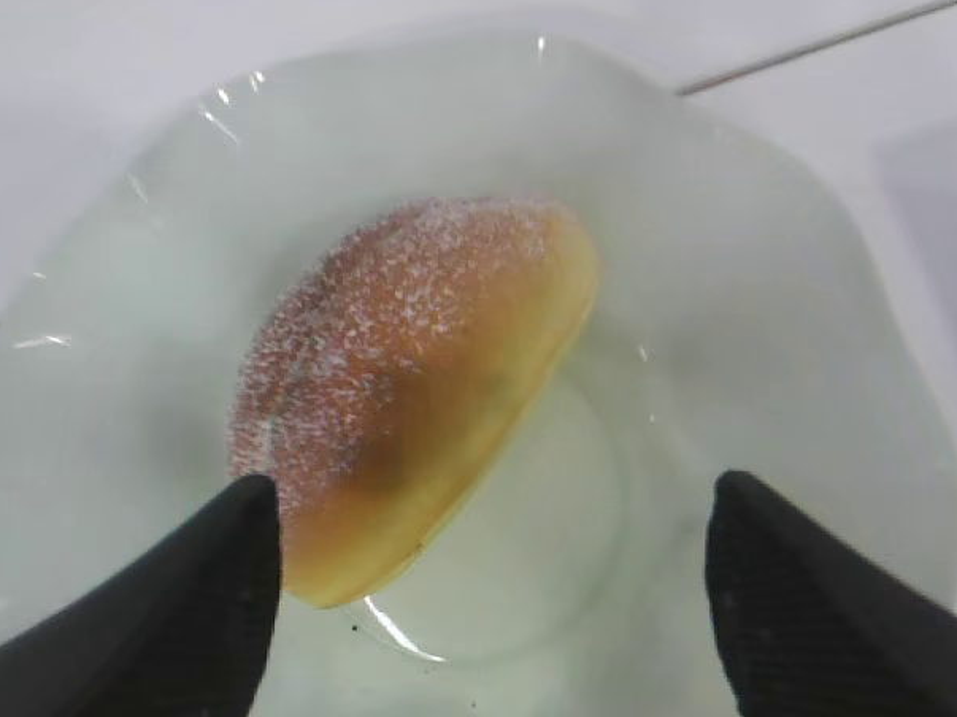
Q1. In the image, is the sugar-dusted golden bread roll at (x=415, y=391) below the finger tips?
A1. No

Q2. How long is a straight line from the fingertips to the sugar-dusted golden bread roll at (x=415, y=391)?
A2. Approx. 5.0 cm

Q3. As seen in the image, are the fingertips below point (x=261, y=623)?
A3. No

